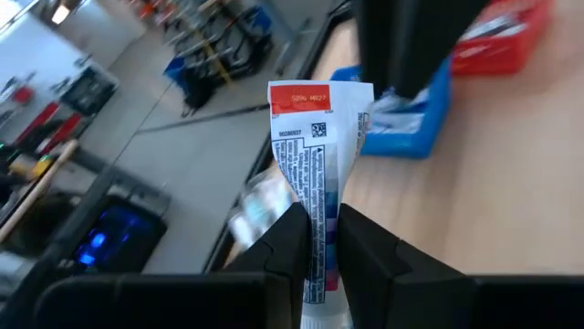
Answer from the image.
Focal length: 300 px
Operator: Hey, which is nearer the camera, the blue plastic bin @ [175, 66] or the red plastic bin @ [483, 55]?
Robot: I'd say the red plastic bin.
